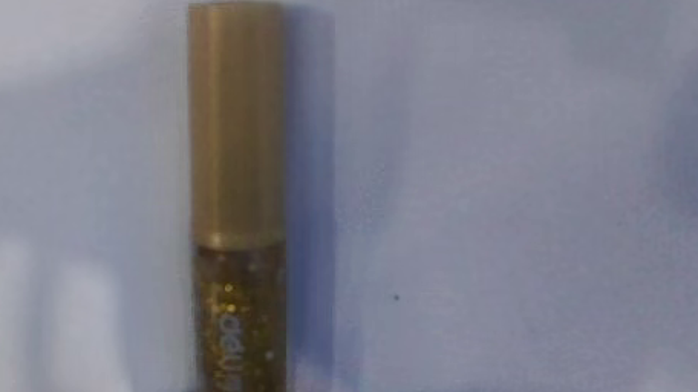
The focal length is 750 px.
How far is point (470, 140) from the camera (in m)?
0.107
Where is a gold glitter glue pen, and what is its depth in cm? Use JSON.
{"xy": [234, 37], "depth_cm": 9.9}
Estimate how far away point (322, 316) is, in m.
0.121
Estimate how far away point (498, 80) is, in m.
0.104
